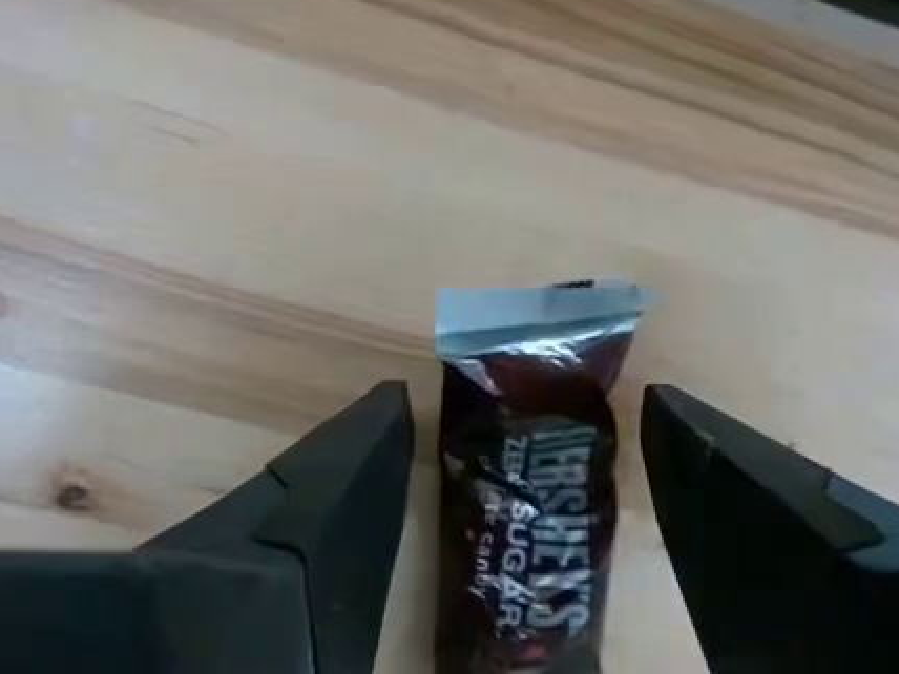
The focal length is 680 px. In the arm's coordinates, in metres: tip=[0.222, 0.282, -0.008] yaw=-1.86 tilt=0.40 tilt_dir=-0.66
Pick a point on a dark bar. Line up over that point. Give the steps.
Dark bar: at (528, 469)
Going straight down, the gripper lands at: (535, 420)
Gap right in the image ≈ -0.004 m
Gap up in the image ≈ -0.005 m
Image right, in the arm's axes = (cos(yaw), sin(yaw)) = (cos(-1.86), sin(-1.86)) = (-0.285, -0.958)
Image up, in the arm's axes = (-sin(yaw), cos(yaw)) = (0.958, -0.285)
Move = gap right * image right + gap up * image up = -0.004 * (-0.285, -0.958) + (-0.005) * (0.958, -0.285) = (-0.004, 0.005) m
Target = tip + move = (0.222, 0.282) + (-0.004, 0.005) = (0.218, 0.287) m
Length of the move = sqrt((-0.004)^2 + 0.005^2) = 0.006 m
Lined up before moving (within 0.02 m)? 0.006 < 0.02, so yes
